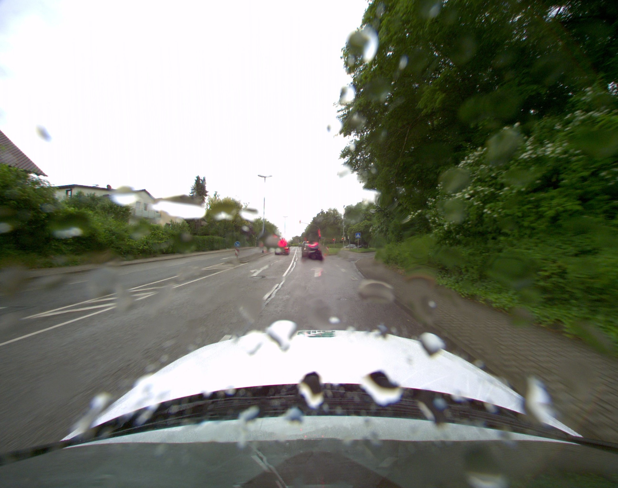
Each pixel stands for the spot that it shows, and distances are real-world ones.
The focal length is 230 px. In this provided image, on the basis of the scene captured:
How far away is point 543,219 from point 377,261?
46.8 feet

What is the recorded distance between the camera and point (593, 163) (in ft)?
14.5

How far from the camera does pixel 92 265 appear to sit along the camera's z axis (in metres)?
14.8

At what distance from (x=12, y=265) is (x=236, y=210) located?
38.4 metres

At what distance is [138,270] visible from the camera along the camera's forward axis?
13.2m

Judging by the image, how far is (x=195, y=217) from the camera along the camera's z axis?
48.8m

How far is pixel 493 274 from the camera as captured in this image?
19.0ft

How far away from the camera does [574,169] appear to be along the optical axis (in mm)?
4409

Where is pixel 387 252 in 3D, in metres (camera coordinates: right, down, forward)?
(4.64, 0.59, 14.57)

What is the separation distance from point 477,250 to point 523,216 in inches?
64.8

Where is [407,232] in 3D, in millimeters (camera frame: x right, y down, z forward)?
(6034, -664, 14799)

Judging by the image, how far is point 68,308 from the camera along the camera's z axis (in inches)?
220

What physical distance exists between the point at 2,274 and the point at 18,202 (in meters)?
3.36

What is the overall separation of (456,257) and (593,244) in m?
2.63

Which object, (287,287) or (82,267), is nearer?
(287,287)

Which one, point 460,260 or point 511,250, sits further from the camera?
point 460,260

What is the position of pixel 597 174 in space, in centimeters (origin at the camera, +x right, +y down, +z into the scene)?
(540, -129, 440)

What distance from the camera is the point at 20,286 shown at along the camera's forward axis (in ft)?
29.0

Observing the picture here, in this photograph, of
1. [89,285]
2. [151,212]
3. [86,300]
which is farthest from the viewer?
[151,212]

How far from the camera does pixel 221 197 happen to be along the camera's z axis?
4734cm

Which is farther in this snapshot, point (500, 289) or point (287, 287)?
point (287, 287)

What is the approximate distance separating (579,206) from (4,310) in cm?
1295

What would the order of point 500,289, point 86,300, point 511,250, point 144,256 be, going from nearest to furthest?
1. point 511,250
2. point 500,289
3. point 86,300
4. point 144,256
